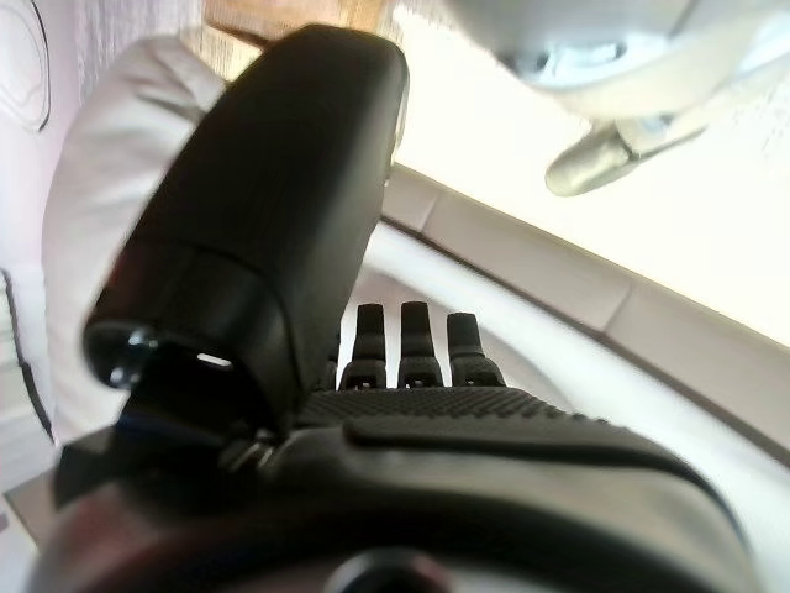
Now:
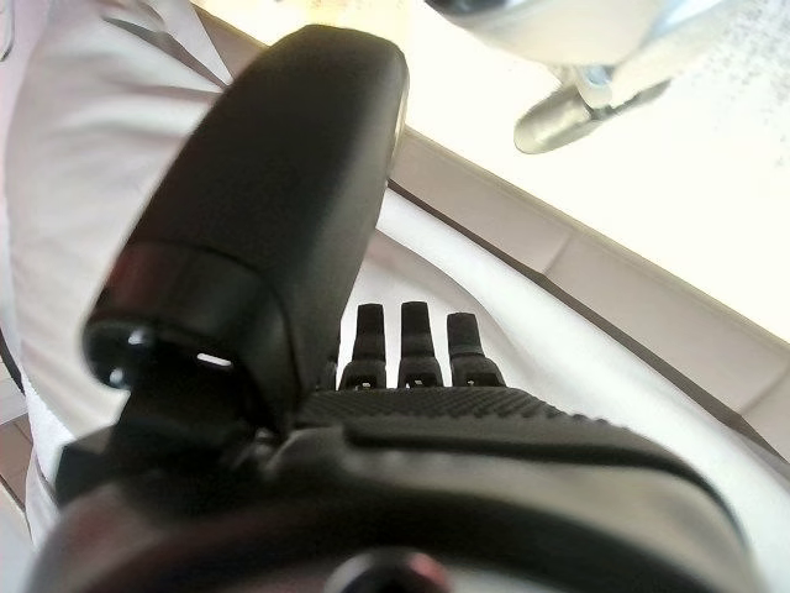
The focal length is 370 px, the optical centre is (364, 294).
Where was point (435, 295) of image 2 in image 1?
hidden
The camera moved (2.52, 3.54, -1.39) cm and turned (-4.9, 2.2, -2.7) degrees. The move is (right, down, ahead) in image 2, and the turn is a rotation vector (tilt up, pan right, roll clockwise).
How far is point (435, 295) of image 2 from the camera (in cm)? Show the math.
Match in image 1: hidden, so can't triangulate
Depth by eye ≈ 38.7 cm
